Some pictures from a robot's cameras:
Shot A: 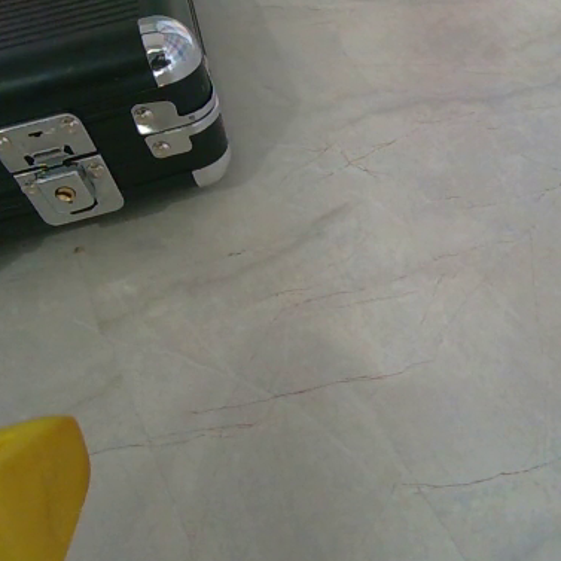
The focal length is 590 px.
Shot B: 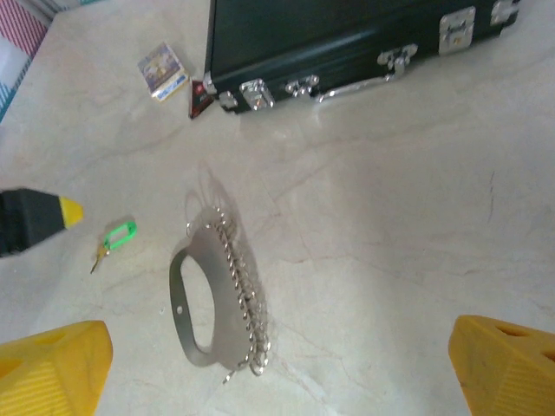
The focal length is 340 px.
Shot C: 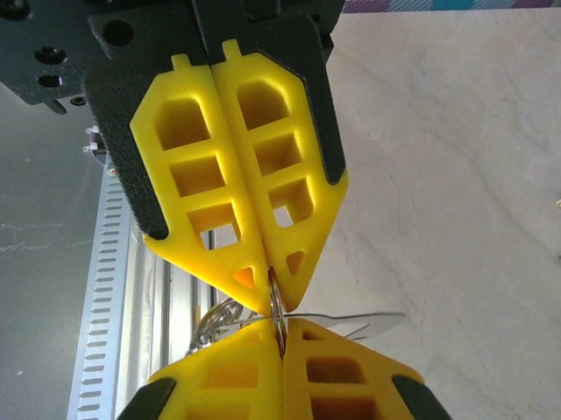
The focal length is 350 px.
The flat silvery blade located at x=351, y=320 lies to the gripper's right.
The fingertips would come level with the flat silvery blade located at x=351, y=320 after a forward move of 20.6 cm.
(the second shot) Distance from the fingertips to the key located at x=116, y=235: 38.4 cm.
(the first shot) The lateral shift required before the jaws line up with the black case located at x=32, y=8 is 11.2 cm left.
